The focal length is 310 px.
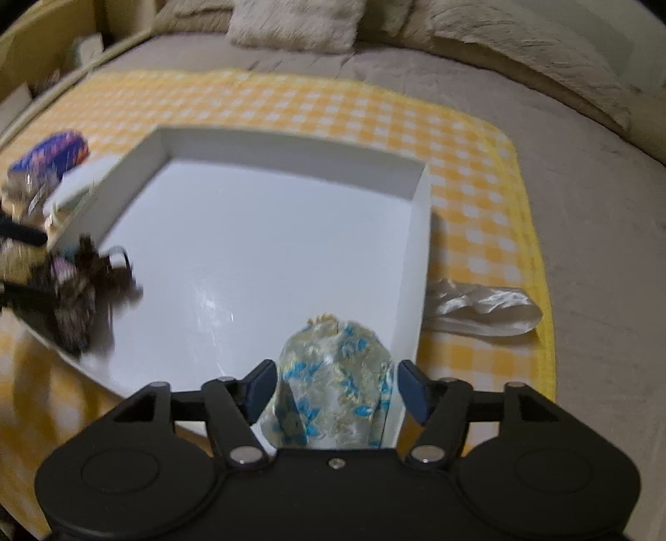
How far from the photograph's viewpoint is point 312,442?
0.133m

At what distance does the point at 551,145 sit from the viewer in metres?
0.445

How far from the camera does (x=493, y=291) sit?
0.801ft

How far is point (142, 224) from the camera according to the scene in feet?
0.876

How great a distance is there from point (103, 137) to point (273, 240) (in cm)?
40.0

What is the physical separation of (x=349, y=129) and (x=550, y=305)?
0.325m

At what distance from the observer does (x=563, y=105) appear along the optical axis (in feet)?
1.931

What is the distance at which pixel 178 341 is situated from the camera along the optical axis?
0.700 ft

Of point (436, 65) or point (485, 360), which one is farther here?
point (436, 65)

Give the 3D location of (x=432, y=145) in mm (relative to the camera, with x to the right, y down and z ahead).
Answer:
(125, -195, 376)

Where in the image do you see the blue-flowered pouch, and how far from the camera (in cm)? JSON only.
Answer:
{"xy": [333, 400], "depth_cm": 14.0}

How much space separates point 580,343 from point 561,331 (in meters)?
0.030

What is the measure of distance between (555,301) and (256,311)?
292 mm

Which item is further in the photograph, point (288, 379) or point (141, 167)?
point (141, 167)

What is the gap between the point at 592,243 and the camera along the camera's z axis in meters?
0.321

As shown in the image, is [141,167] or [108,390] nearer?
[108,390]

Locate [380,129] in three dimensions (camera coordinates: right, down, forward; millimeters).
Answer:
(55, -219, 383)

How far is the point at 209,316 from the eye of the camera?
0.743ft
